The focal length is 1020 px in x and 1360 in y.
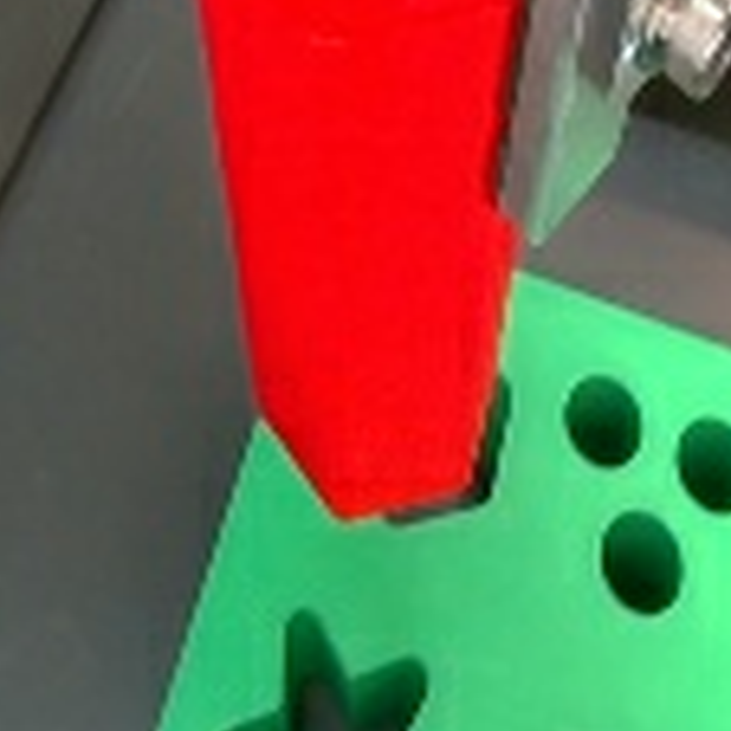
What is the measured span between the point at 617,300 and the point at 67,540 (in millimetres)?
198

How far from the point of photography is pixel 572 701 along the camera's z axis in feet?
0.870

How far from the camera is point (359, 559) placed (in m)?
0.278

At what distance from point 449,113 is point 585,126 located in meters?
0.017

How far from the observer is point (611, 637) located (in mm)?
271

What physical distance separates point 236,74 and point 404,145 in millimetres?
23

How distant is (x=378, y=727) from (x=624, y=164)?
0.184 meters

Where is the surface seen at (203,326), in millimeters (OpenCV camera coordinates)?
(-57, -11, 359)

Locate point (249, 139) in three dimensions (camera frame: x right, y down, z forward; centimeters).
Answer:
(-1.5, -2.3, 13.3)

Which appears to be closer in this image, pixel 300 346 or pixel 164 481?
pixel 300 346

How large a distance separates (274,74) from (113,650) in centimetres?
23.0

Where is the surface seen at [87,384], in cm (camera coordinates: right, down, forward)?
(-9.7, 0.5, 35.1)

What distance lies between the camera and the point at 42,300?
36.2 cm

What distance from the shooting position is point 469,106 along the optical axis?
0.401 feet

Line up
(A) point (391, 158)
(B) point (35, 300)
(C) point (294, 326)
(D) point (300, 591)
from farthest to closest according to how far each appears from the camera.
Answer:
(B) point (35, 300)
(D) point (300, 591)
(C) point (294, 326)
(A) point (391, 158)

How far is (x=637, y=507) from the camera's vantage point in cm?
28.3

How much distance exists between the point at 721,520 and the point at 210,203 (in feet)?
0.647

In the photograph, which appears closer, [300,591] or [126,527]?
[300,591]

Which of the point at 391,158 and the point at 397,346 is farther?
the point at 397,346

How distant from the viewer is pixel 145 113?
39.2cm

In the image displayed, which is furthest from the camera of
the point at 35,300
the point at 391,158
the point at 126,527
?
the point at 35,300

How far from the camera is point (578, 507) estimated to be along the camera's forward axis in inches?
11.14

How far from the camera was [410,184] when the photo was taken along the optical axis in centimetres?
13.0
